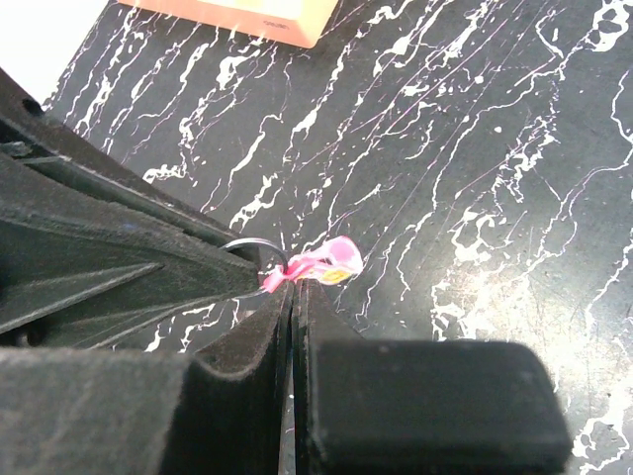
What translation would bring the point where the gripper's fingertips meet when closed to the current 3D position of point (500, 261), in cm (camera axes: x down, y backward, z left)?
(-0.1, -13.9, -14.5)

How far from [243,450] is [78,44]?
2.128 feet

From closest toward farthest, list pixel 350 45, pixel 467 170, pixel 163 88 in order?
pixel 467 170, pixel 350 45, pixel 163 88

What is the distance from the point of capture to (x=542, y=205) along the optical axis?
28.6 cm

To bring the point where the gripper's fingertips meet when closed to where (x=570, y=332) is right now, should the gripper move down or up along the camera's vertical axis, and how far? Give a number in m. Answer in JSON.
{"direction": "down", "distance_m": 0.045}

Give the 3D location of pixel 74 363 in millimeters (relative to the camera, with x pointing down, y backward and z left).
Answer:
(10, -33, 21)

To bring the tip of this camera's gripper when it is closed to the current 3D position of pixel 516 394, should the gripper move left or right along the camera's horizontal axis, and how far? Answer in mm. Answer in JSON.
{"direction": "right", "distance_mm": 25}

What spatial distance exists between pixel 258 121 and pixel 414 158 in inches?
6.51

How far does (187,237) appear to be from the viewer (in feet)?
0.387

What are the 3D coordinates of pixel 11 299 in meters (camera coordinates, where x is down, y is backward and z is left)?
(0.016, -0.107, 0.085)

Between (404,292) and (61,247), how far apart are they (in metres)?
0.249

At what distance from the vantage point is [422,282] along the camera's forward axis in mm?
305

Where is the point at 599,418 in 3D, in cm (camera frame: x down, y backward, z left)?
(11.3, -24.6, -18.1)

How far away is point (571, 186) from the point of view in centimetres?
28.2

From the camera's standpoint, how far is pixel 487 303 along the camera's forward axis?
285 mm

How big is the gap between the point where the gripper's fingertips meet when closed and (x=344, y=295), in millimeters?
181

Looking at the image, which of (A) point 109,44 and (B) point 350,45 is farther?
(A) point 109,44

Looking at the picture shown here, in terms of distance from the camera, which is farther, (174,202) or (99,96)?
(99,96)

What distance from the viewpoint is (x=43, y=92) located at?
0.537m

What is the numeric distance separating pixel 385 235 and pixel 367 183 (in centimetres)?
4.9

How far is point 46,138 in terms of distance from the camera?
0.329 ft

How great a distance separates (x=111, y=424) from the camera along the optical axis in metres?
0.030

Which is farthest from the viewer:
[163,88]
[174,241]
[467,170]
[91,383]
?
[163,88]

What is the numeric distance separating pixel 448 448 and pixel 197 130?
43.9cm

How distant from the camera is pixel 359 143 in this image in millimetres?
349

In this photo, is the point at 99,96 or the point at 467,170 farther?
the point at 99,96

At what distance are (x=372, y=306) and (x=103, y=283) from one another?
0.233 m
